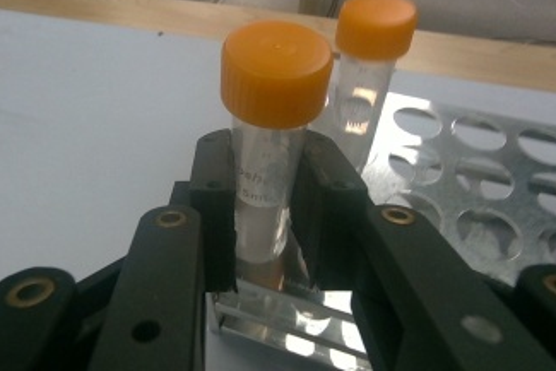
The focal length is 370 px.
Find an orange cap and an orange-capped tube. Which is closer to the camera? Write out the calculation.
Orange cap: pixel (378, 14), depth ≈ 10.0 cm
Orange-capped tube: pixel (278, 101), depth ≈ 6.7 cm
Compare the depths: 6.7 < 10.0
Closer: orange-capped tube
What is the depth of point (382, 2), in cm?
10.3
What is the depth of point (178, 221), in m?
0.073
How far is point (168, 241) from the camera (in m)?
0.067
